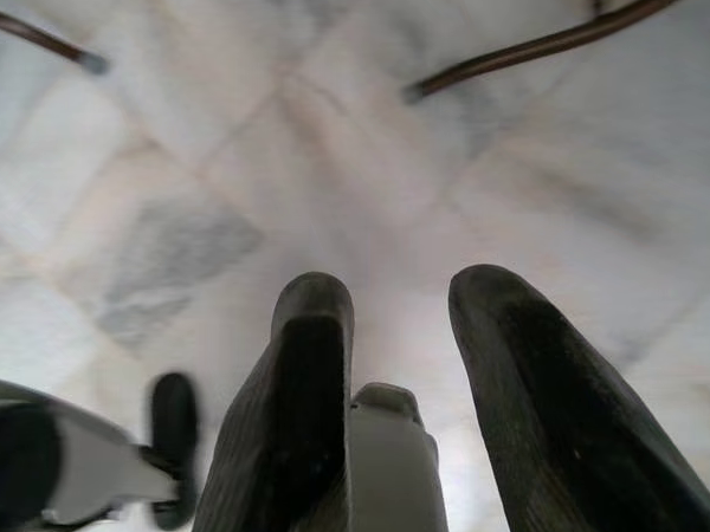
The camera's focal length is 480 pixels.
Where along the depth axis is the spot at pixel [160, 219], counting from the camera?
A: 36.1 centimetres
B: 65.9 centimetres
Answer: B
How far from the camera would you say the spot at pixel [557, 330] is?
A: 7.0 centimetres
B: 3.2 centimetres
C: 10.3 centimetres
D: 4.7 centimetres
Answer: A
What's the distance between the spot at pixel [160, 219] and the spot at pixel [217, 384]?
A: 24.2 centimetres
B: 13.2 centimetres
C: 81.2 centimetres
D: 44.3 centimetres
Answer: A
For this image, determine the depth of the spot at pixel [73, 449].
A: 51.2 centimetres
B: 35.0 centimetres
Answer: B
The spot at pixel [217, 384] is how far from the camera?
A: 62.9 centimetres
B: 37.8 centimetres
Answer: A
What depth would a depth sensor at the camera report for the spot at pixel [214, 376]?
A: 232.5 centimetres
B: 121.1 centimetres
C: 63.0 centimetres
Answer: C
